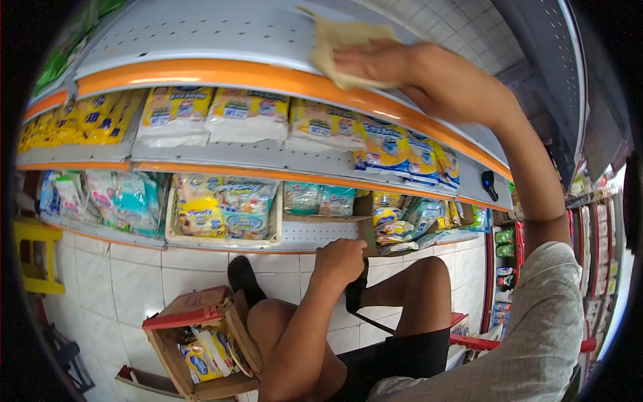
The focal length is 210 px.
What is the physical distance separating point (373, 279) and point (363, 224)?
0.355 metres

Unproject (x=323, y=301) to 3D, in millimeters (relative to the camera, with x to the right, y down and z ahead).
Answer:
(-3, 140, 265)

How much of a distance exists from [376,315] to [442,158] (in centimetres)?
82.0

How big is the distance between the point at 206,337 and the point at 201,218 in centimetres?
34.1

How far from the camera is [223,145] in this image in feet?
1.108

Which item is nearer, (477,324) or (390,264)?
(390,264)

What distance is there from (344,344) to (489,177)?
103.5cm

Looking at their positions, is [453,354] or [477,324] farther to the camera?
[477,324]

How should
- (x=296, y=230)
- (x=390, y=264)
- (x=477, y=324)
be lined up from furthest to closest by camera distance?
(x=477, y=324) > (x=390, y=264) > (x=296, y=230)

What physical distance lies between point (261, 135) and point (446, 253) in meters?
1.456

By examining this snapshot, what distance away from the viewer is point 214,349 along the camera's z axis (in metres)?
0.394

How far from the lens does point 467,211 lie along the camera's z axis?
98.8cm

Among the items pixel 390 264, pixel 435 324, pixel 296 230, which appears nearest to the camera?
pixel 435 324

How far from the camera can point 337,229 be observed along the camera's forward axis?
2.478 ft

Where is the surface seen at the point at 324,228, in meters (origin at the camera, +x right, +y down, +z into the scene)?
(-0.006, 0.093, 0.735)

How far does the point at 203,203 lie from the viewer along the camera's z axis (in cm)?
46.6

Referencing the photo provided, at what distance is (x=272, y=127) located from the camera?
33.4 cm

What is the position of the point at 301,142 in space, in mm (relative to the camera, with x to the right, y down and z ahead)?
(-47, -116, 386)

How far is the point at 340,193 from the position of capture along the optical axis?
27.11 inches

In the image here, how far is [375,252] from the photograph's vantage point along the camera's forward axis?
68.7 centimetres

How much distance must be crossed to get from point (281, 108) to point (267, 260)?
1.128 meters

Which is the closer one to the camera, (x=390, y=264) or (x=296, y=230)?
(x=296, y=230)

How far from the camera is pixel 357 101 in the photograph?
0.668 ft
